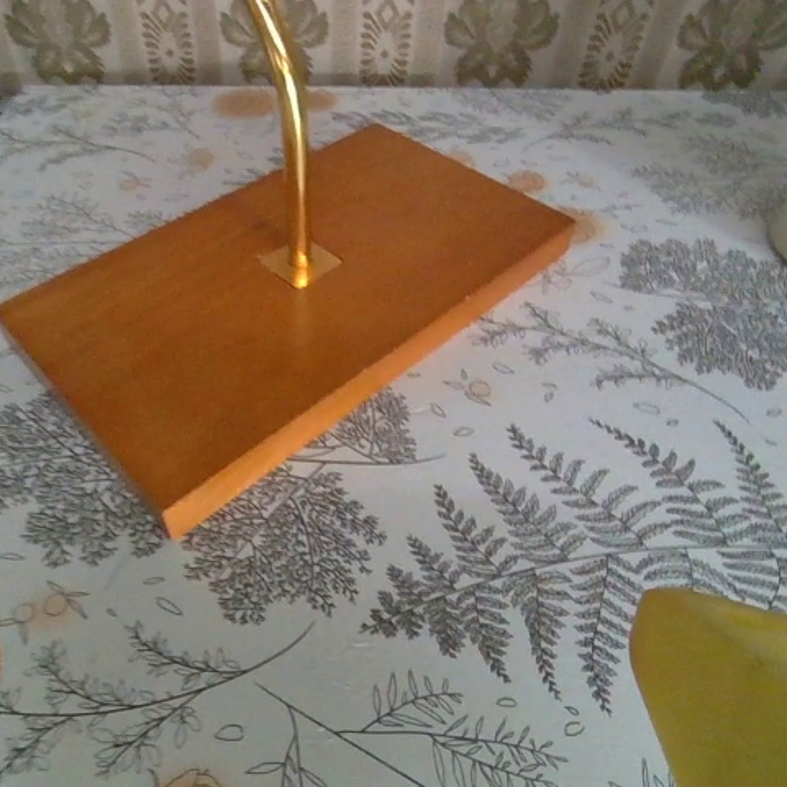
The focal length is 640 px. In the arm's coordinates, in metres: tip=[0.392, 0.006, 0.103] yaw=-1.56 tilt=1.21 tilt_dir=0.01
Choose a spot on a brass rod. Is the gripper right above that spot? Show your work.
Brass rod: pixel (291, 148)
Where the gripper would land: (316, 773)
Gap right in the image ≈ -0.004 m
Gap up in the image ≈ 0.170 m
Image right, in the arm's axes = (cos(yaw), sin(yaw)) = (cos(-1.56), sin(-1.56)) = (0.011, -1.000)
Image up, in the arm's axes = (-sin(yaw), cos(yaw)) = (1.000, 0.011)
Move = gap right × image right + gap up × image up = -0.004 × (0.011, -1.000) + 0.170 × (1.000, 0.011) = (0.170, 0.006) m
Goal = tip + move = (0.392, 0.006) + (0.170, 0.006) = (0.562, 0.012) m
Distance to move = √(0.170² + 0.006²) = 0.170 m
Lined up (within 0.02 m)? 0.170 ≥ 0.02, so no
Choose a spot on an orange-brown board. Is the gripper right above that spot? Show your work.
Orange-brown board: pixel (277, 312)
Where the gripper would land: (316, 773)
Gap right in the image ≈ -0.011 m
Gap up in the image ≈ 0.148 m
Image right, in the arm's axes = (cos(yaw), sin(yaw)) = (cos(-1.56), sin(-1.56)) = (0.011, -1.000)
Image up, in the arm's axes = (-sin(yaw), cos(yaw)) = (1.000, 0.011)
Move = gap right × image right + gap up × image up = -0.011 × (0.011, -1.000) + 0.148 × (1.000, 0.011) = (0.148, 0.013) m
Goal = tip + move = (0.392, 0.006) + (0.148, 0.013) = (0.540, 0.019) m
Distance to move = √(0.148² + 0.013²) = 0.149 m
Lined up (within 0.02 m)? 0.149 ≥ 0.02, so no
